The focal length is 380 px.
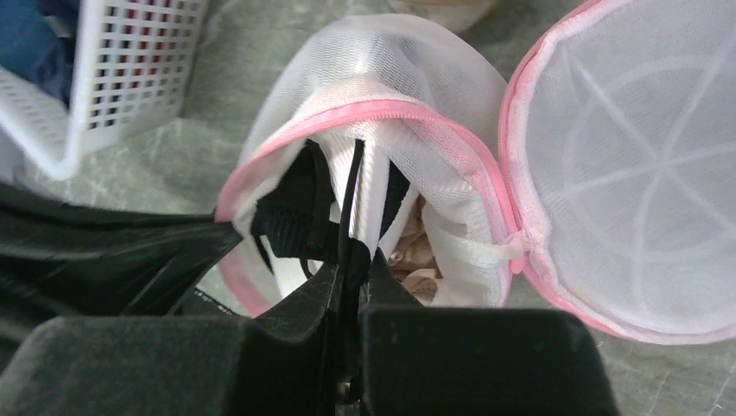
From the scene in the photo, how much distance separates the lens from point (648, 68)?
6.59 inches

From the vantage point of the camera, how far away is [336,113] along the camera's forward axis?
0.131 meters

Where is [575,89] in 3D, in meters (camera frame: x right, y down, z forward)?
(0.091, -0.053, 0.169)

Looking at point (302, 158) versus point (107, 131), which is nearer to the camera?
point (302, 158)

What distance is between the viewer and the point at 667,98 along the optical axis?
169 millimetres

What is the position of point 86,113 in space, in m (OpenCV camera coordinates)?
(-0.191, -0.061, 0.247)

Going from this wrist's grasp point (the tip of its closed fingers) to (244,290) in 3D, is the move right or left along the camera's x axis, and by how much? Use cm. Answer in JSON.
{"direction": "left", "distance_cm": 7.3}

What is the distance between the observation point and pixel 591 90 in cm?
17.0

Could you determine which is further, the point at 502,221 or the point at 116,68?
the point at 116,68

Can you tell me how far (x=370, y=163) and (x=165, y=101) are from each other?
26.9cm

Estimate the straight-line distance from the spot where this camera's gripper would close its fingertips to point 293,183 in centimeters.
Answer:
4.1

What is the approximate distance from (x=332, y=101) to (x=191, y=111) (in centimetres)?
26.5

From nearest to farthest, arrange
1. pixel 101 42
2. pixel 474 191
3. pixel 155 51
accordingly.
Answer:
pixel 474 191 → pixel 101 42 → pixel 155 51

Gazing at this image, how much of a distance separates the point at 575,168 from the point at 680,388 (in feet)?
0.455

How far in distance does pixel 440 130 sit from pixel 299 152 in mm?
60

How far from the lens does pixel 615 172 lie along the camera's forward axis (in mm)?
178

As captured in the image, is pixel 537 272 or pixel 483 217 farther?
pixel 537 272

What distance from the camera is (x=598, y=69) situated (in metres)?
0.168

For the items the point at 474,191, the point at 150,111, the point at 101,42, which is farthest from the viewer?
the point at 150,111

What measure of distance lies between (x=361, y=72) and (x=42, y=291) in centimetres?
15.6

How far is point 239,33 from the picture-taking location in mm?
298

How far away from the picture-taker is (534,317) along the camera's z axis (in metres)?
0.033

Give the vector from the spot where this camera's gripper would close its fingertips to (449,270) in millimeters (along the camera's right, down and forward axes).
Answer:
(39, 10, 18)

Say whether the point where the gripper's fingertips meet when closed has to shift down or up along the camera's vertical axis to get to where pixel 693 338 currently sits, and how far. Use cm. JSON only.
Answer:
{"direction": "down", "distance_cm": 4.1}

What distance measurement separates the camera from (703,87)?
165mm

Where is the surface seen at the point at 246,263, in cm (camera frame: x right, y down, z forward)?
(-7.7, 3.5, 22.6)

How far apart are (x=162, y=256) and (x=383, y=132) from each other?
13.8cm
